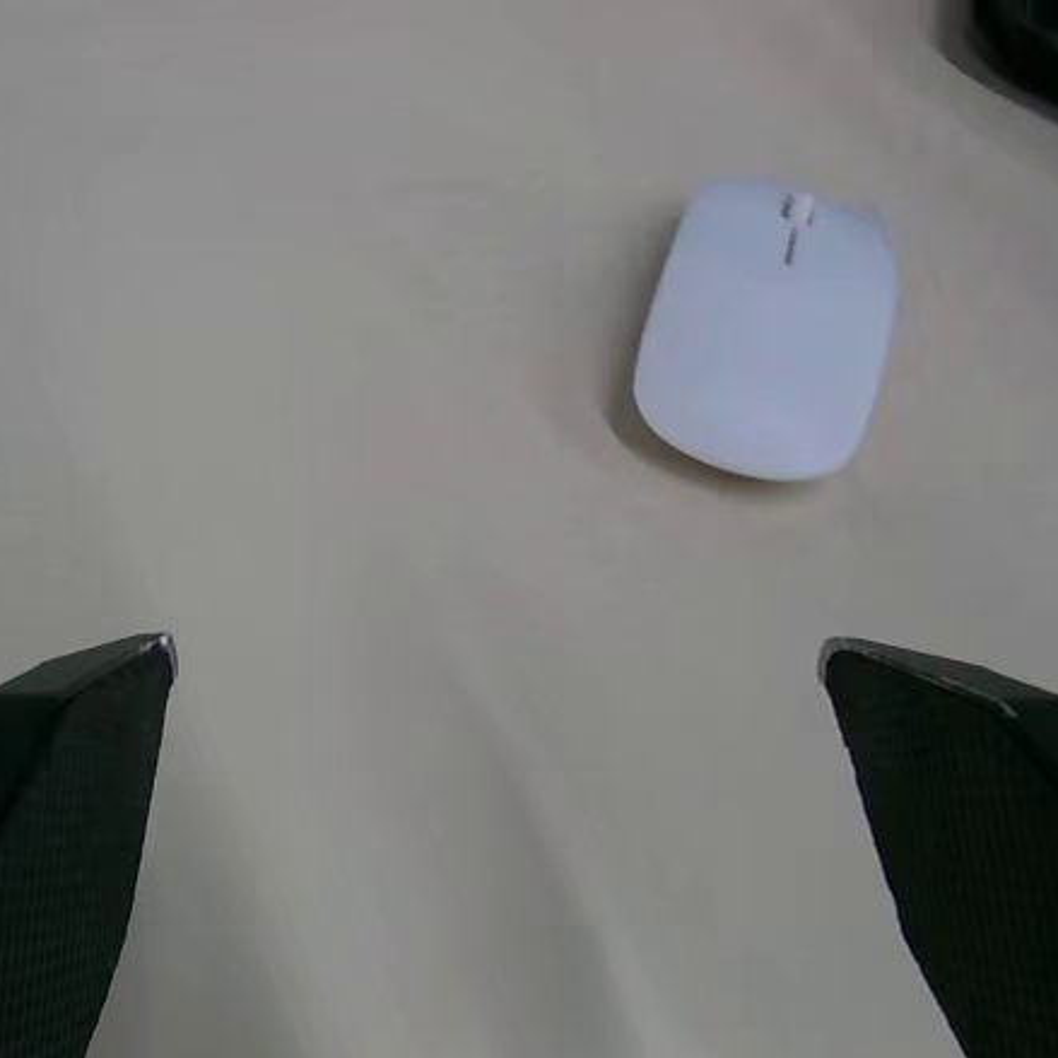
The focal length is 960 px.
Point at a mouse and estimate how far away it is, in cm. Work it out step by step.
Location: (803, 271)
Opposite edges: (653, 298), (885, 364)
Apparent span = √((885 - 653)² + (364 - 298)²) = 241 px
Physical span ≈ 5.8 cm
Depth = focal length · physical span / apparent span = 960 · 5.8 / 241 = 23.1 cm
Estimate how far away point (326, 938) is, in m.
0.156
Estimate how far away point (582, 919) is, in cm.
15.9
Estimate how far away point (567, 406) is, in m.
0.236
